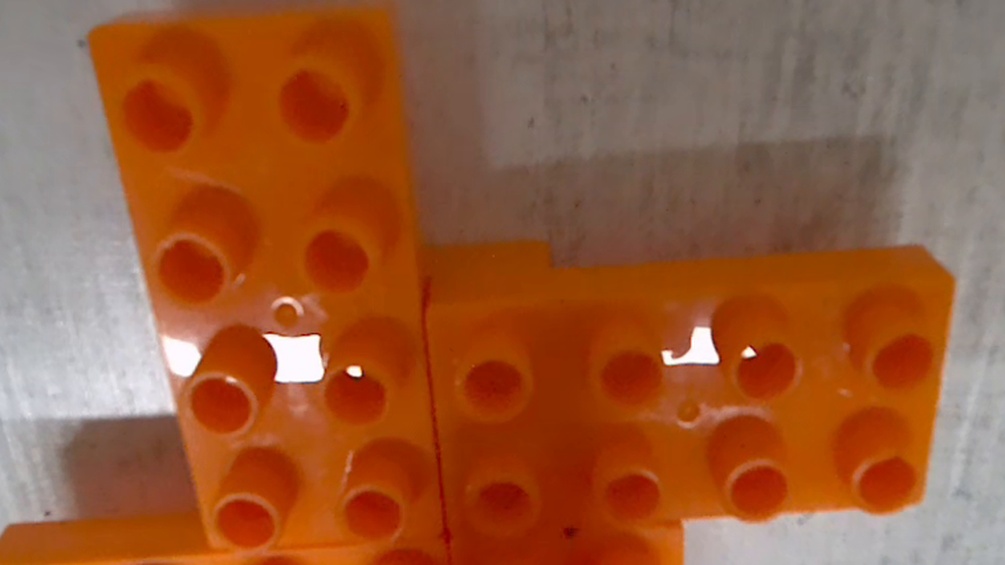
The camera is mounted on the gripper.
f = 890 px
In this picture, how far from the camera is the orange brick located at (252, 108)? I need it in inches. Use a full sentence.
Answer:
Seen from the camera, the orange brick located at (252, 108) lies at a depth of 3.8 in.
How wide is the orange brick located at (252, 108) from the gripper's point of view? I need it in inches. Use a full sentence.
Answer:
A gripper closing on the orange brick located at (252, 108) needs an opening of about 1.2 in.
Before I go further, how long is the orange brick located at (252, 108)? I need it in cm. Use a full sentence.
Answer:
The longest visible dimension of the orange brick located at (252, 108) is 6.1 cm.
